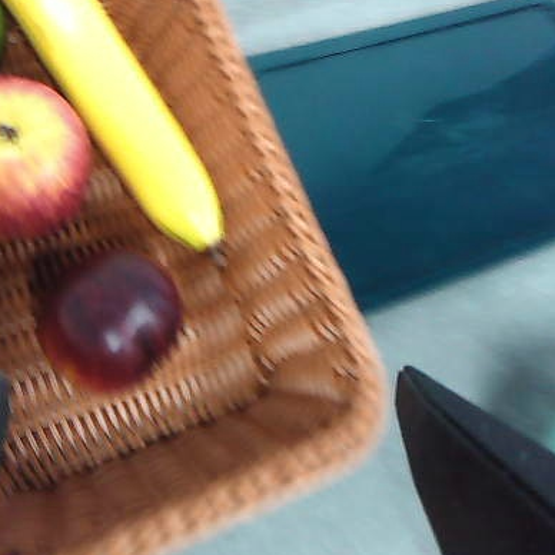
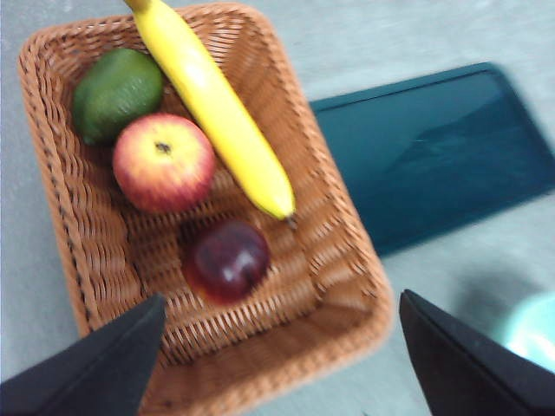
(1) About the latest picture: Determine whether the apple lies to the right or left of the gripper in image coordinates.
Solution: Left.
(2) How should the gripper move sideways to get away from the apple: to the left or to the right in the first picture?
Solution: Right.
